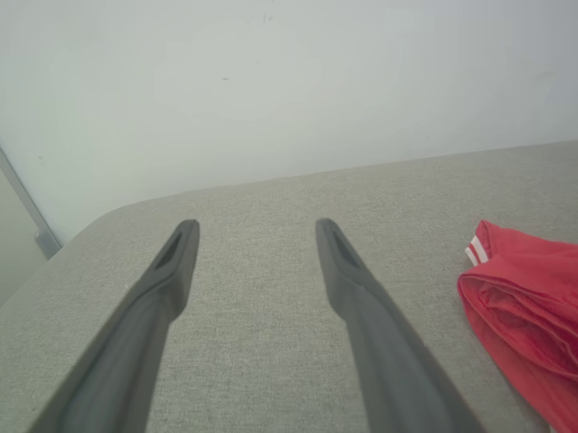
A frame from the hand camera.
Let me know the depth of the surface at (201, 60). No need to be exact.
Answer: 59 centimeters
What distance separates the surface at (371, 107) from the camera? No need to be exact.
Answer: 63 centimeters
Between the surface at (529, 292) and the surface at (448, 207), which is further from where the shot was taken?
Answer: the surface at (448, 207)
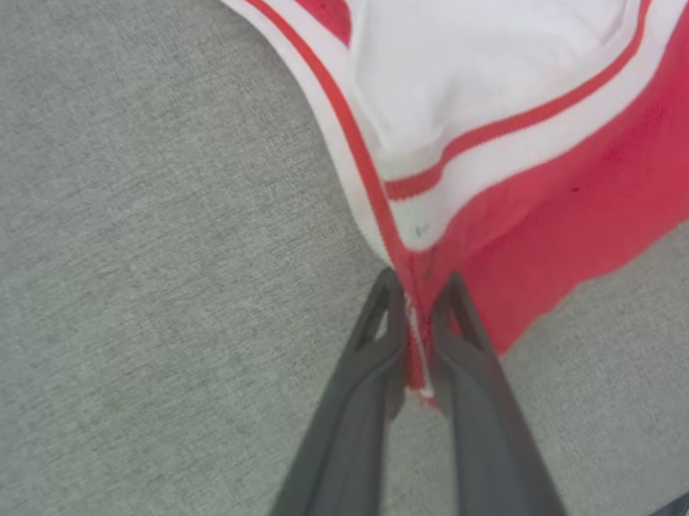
Let me know the depth of the surface at (50, 481). No need to be exact.
Answer: 17 centimeters
What distance separates the surface at (385, 114) from the camera? No need to be exact.
Answer: 14 centimeters
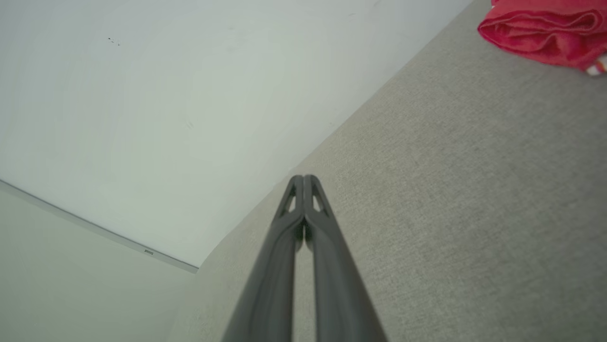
Let me know the depth of the surface at (277, 100). No need to be exact.
Answer: 63 centimeters
What distance separates the surface at (339, 91) from the camera? No need to be exact.
Answer: 60 centimeters
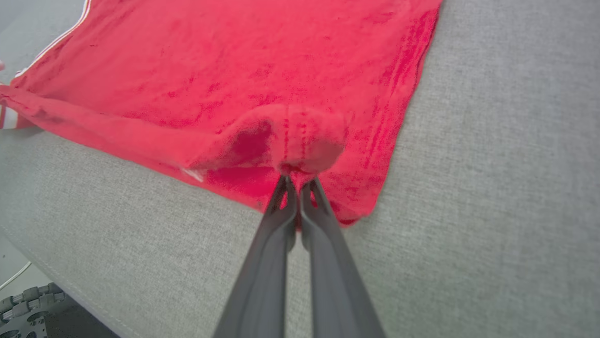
Let me know the depth of the surface at (320, 216). No need to be exact.
Answer: 8 centimeters
What distance separates the surface at (381, 233) from the camera? No need to be exact.
Answer: 14 centimeters
